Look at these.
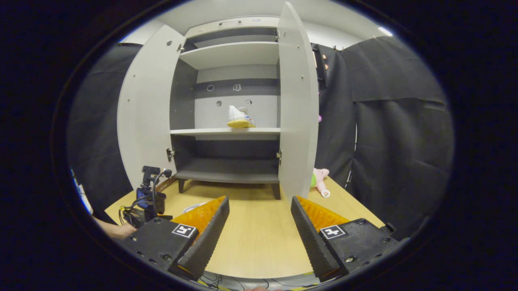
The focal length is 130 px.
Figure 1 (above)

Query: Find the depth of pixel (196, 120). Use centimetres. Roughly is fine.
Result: 70 cm.
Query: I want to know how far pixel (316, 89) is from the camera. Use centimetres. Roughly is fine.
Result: 19 cm.
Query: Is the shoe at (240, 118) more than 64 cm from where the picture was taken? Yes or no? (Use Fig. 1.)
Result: No.
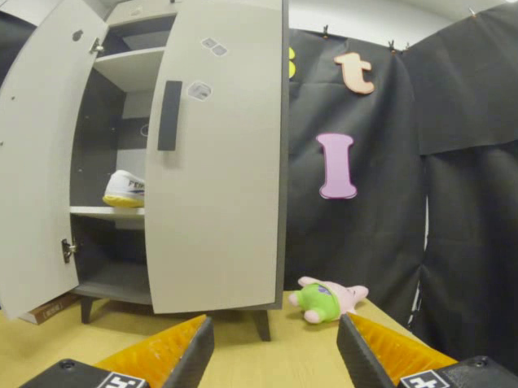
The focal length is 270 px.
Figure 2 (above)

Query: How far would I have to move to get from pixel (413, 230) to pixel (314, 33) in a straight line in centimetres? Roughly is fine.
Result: 122 cm.
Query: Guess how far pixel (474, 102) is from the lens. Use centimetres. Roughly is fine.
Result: 69 cm.
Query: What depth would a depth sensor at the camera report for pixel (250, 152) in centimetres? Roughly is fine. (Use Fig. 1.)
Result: 75 cm.
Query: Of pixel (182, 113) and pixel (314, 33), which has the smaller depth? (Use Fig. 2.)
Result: Pixel (182, 113).
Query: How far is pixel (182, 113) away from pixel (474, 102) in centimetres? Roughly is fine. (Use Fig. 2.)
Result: 102 cm.
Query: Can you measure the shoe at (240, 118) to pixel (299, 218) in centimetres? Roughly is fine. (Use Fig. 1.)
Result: 36 cm.
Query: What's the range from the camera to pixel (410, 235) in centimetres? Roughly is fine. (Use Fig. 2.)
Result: 103 cm.
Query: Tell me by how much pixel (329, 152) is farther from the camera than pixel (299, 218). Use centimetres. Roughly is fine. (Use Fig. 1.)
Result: 89 cm.
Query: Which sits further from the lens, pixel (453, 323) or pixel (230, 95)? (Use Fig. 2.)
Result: Pixel (453, 323).
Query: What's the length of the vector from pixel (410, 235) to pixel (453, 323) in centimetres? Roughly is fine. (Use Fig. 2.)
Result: 52 cm.
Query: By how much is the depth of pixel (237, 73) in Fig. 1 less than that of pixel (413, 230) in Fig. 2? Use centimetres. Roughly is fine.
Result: 40 cm.
